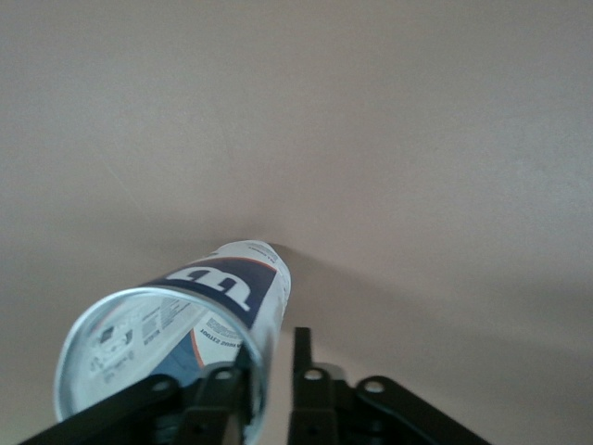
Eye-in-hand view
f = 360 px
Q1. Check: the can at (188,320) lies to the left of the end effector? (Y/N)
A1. Y

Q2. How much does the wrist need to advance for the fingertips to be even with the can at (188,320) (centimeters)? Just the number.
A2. 5.9

